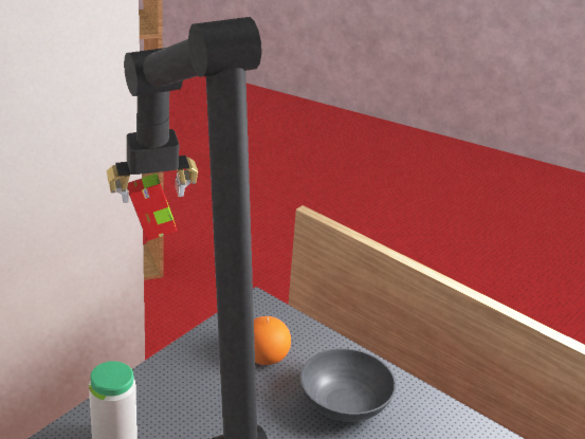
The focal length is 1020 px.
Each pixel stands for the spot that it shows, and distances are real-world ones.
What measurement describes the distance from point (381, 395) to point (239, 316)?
48.9 centimetres

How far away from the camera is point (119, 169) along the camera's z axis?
1433mm

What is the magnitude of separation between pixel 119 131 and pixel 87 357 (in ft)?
1.640

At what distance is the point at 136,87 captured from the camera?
4.316ft

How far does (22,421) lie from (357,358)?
743 millimetres

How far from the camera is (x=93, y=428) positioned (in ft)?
4.906

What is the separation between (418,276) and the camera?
1.773 m

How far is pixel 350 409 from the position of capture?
1622 millimetres

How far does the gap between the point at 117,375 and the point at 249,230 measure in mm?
399

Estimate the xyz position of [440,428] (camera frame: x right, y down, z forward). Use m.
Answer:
(0.233, 0.329, 1.607)

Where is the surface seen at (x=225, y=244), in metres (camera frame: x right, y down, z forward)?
(-0.078, 0.030, 1.184)

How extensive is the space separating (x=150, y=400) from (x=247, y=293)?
47.5 cm

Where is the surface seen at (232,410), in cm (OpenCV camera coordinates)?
(-7.6, 24.1, 127.8)

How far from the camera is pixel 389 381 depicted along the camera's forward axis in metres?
1.632

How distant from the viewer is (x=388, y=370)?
64.46 inches

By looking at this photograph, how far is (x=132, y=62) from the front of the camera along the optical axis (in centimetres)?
131.2

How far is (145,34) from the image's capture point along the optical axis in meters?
2.907
